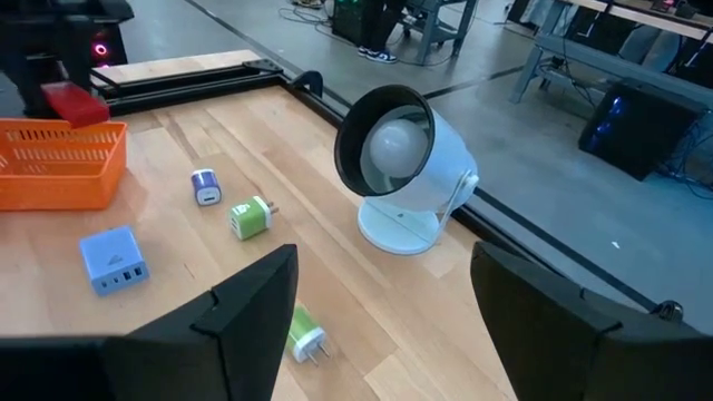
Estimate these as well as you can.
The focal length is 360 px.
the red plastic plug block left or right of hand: left
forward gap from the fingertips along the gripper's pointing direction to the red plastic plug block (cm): 26.1
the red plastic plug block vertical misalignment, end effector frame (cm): up by 1.3
